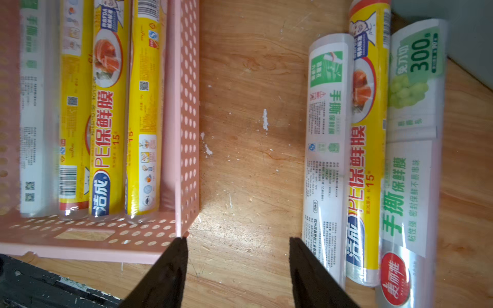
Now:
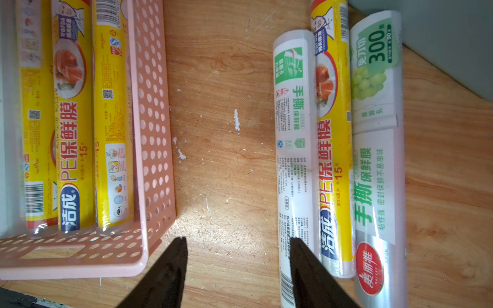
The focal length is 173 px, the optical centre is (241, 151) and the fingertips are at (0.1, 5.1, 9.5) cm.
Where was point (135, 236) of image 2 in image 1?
[162, 226]
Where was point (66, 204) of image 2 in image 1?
[98, 189]
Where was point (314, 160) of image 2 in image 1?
[346, 165]
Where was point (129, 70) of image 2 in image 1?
[166, 63]
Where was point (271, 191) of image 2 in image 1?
[296, 193]
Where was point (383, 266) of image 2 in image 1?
[410, 278]
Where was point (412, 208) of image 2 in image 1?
[441, 221]
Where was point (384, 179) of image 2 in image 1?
[418, 190]
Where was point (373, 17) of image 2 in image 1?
[418, 25]
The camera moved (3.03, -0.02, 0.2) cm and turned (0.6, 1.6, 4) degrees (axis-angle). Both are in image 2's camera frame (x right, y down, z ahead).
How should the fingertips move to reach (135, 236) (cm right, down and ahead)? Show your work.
Same point in image 1: (162, 226)
Lens distortion: small
With the camera's turn undone = (162, 226) rotated by (-0.6, -1.6, -4) degrees = (161, 235)
Shift in x = 161 − 135 = 26 px
Pixels from centre = 161 − 241 = -80 px
Depth = (focal length × move right − pixels from centre × move ahead) ÷ shift = (173 × 3.03 − (-80) × 0.2) ÷ 26 = (524.19 − (-16)) ÷ 26 = 540.19 ÷ 26 = 20.8 cm
Right of the camera ≈ -12.8 cm
Down from the camera ≈ 9.5 cm
Offset = (right, down, depth) − fingertips = (-12.8, 9.5, 20.8) − (0.1, 5.1, 9.5) = (-12.9, 4.4, 11.3) cm
Is that point where the fingertips would close? no
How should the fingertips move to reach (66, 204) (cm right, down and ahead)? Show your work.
Same point in image 1: (98, 189)
Lens distortion: small
With the camera's turn undone = (98, 189) rotated by (-0.6, -1.6, -4) degrees = (92, 202)
Shift in x = 92 − 66 = 26 px
Pixels from centre = 92 − 241 = -149 px
Depth = (focal length × move right − pixels from centre × move ahead) ÷ shift = (173 × 3.03 − (-149) × 0.2) ÷ 26 = (524.19 − (-29.8)) ÷ 26 = 553.99 ÷ 26 = 21.3 cm
Right of the camera ≈ -21.6 cm
Down from the camera ≈ 6.1 cm
Offset = (right, down, depth) − fingertips = (-21.6, 6.1, 21.3) − (0.1, 5.1, 9.5) = (-21.7, 1.0, 11.8) cm
Is that point where the fingertips would close? no
